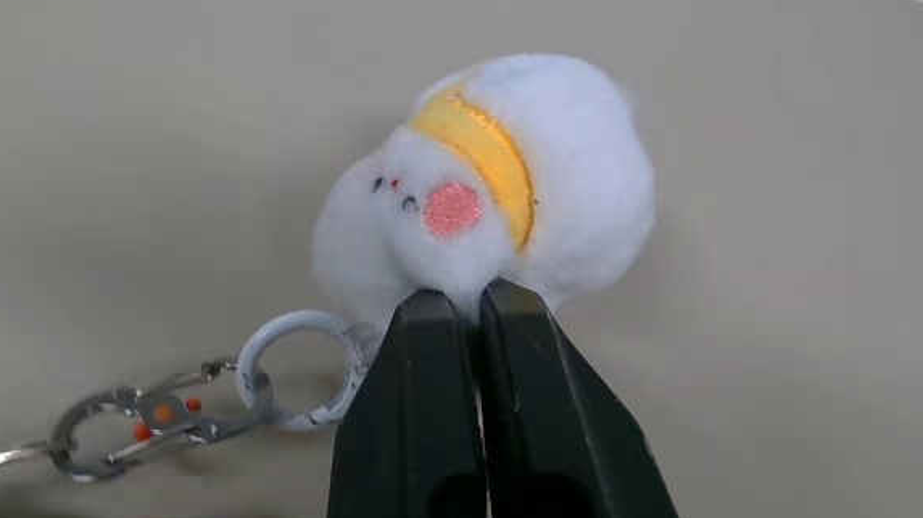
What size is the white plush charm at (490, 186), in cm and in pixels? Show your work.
Physical size ≈ 5.6 cm
Edges: (323, 208), (650, 167)
Size in the image = √((650 - 323)² + (208 - 167)²) = 330 px
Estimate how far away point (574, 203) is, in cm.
9.9
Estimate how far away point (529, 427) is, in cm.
6.4
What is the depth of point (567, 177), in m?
0.10
